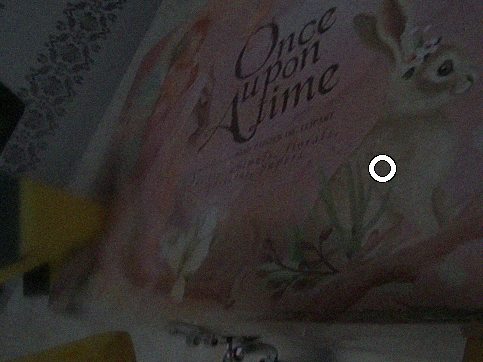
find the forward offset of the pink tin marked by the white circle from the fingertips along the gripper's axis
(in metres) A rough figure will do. 0.02 meters
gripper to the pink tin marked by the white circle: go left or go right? Right
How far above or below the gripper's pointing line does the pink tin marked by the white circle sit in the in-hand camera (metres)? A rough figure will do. Up: 0.03 meters
